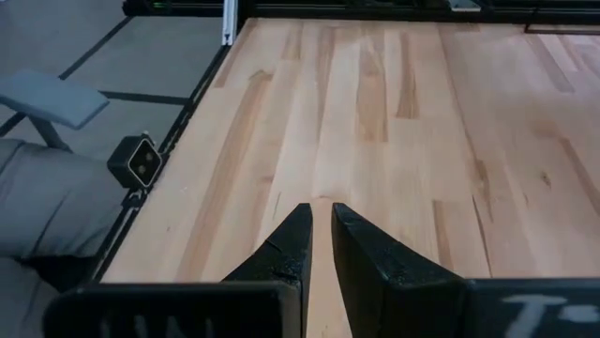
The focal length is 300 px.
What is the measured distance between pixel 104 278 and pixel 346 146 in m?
0.297

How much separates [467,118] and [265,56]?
13.14 inches

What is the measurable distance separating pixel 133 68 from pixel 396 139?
2.115m

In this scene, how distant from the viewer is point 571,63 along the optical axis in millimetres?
472

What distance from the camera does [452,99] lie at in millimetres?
434

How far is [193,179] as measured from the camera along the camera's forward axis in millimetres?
365

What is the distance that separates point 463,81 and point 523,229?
25.0 centimetres

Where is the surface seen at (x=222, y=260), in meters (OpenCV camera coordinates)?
(-0.073, 0.090, 0.299)

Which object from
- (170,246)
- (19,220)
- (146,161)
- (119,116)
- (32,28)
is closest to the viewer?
(170,246)

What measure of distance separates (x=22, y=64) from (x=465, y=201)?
286.6 cm

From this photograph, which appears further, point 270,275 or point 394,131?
point 394,131

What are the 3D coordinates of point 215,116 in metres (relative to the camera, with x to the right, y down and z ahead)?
(-0.117, -0.073, 0.437)

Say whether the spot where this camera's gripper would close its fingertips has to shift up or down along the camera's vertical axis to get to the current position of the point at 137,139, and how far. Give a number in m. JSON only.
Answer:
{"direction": "up", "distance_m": 0.050}

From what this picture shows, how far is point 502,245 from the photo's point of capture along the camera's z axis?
0.961 ft

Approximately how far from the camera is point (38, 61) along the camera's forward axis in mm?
2129

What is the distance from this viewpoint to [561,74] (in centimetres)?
45.6

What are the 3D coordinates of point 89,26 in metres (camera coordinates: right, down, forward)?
(-1.679, -1.141, 2.447)

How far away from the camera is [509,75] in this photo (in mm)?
461

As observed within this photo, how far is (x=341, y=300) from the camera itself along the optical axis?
10.61 inches

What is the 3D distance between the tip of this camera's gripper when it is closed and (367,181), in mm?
251

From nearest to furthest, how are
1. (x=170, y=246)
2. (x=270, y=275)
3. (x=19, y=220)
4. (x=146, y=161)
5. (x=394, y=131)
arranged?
(x=270, y=275)
(x=170, y=246)
(x=146, y=161)
(x=394, y=131)
(x=19, y=220)

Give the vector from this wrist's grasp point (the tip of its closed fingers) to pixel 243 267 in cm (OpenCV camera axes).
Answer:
(-2.2, 0.2, -4.4)

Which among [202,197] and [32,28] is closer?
[202,197]

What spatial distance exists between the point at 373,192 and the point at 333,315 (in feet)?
0.455

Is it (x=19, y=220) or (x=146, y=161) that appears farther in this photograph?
(x=19, y=220)

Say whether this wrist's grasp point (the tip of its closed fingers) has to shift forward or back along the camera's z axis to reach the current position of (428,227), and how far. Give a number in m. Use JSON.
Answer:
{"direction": "forward", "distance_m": 0.200}

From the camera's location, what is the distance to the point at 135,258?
0.999ft
